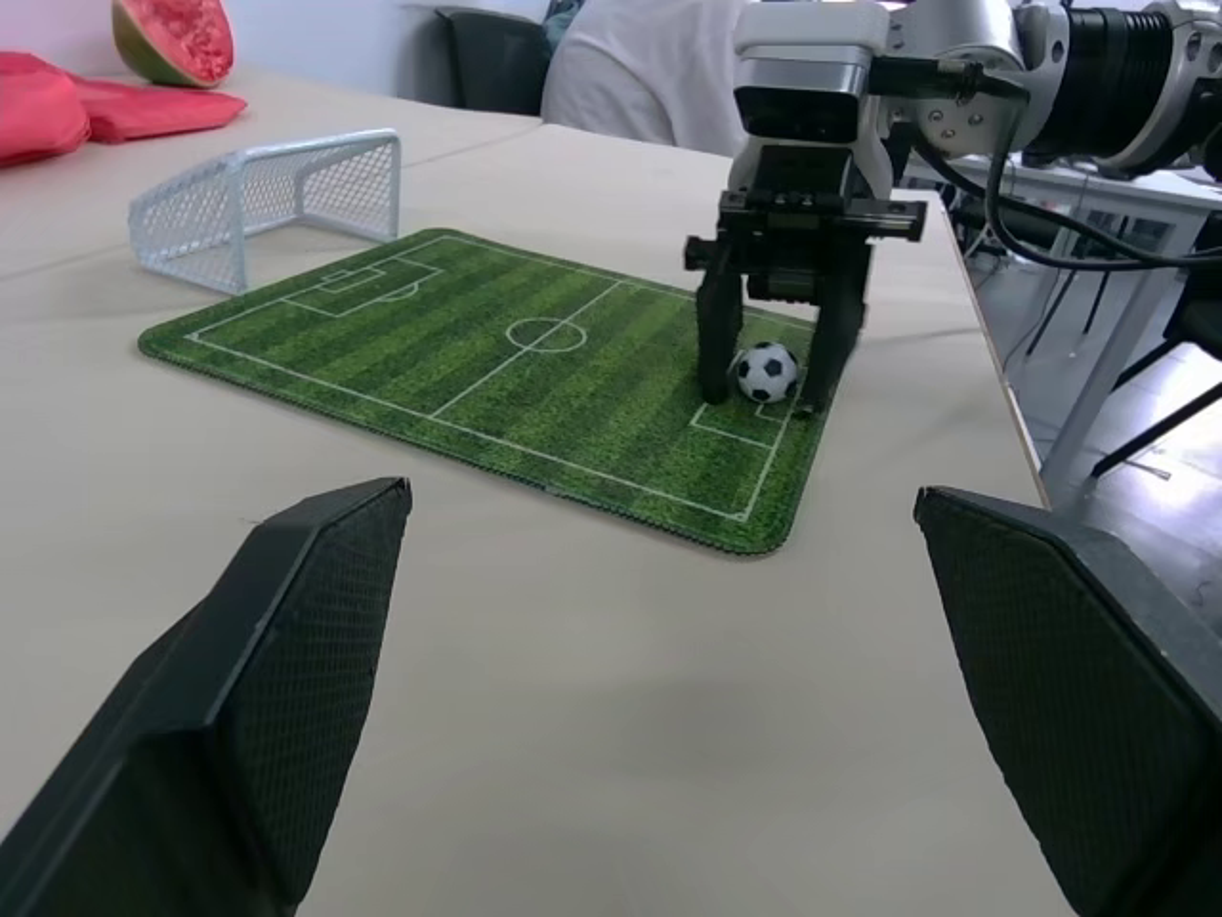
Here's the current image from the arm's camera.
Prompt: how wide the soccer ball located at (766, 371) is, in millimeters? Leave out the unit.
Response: 22

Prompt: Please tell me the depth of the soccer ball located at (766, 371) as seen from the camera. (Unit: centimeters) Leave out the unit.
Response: 28

